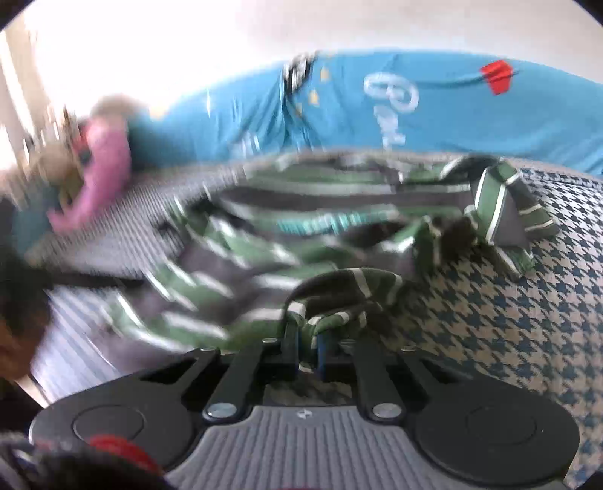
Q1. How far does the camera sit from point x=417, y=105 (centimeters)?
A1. 34.3

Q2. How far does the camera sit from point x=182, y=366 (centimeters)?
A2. 7.4

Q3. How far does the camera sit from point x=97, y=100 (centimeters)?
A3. 67.2

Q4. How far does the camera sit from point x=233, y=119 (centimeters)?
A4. 47.4

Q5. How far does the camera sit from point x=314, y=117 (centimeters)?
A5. 41.6

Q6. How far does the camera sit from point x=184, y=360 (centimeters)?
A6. 7.5

